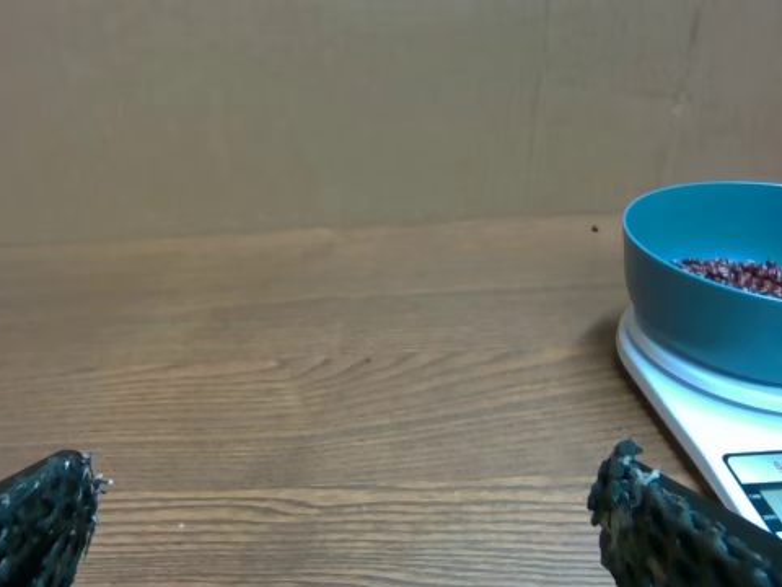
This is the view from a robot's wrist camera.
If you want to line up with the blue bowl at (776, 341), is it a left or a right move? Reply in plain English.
To bring the tool in line with the blue bowl, nudge it right.
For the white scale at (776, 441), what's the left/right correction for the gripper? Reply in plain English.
The side-to-side move that centers the gripper on the white scale is 21.8 cm to the right.
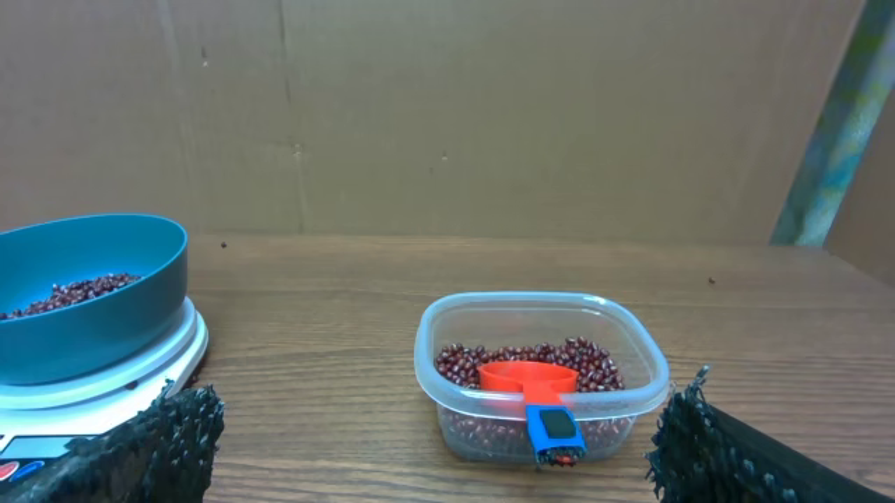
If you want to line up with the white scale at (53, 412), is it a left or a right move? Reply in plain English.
To bring the tool in line with the white scale, nudge it left.
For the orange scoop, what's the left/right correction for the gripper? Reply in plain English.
The side-to-side move that centers the gripper on the orange scoop is 5.5 cm to the right.
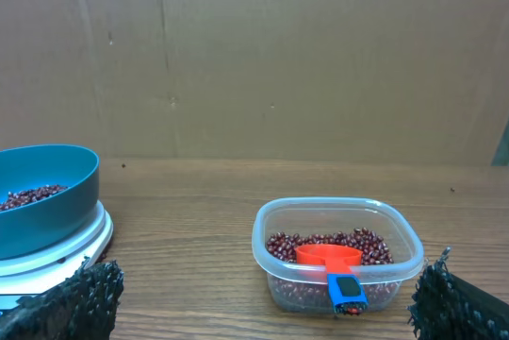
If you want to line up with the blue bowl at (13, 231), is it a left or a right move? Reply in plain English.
To bring the tool in line with the blue bowl, nudge it left.
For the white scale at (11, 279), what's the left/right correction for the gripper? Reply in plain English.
The side-to-side move that centers the gripper on the white scale is 25.4 cm to the left.
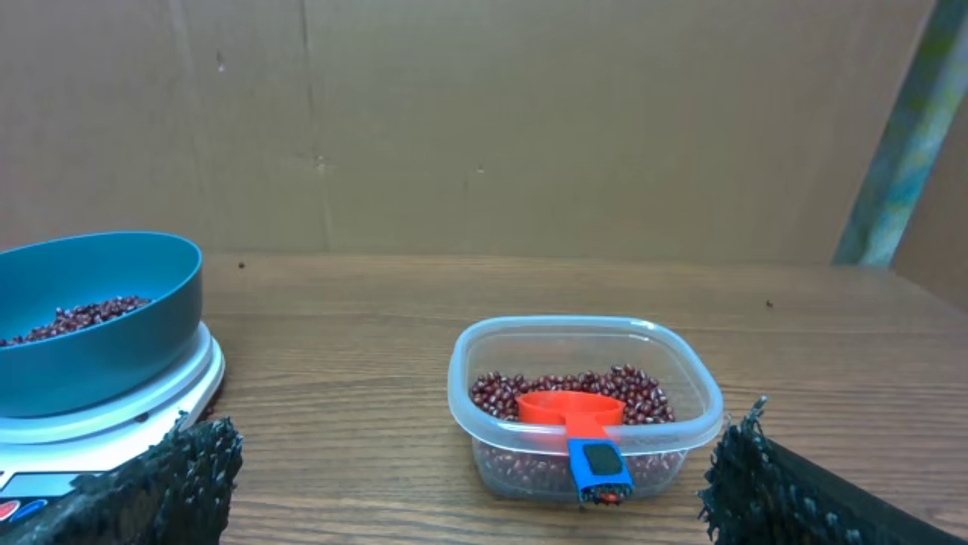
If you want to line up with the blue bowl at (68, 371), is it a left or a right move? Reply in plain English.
To bring the tool in line with the blue bowl, nudge it left.
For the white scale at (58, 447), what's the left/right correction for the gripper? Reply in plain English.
The side-to-side move that centers the gripper on the white scale is 25.6 cm to the left.
